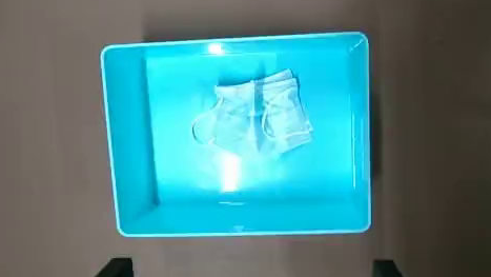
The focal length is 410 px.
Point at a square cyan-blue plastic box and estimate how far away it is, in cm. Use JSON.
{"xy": [178, 188], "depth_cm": 59.5}
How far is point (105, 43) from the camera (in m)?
0.578
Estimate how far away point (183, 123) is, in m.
0.586
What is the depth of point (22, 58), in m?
0.586
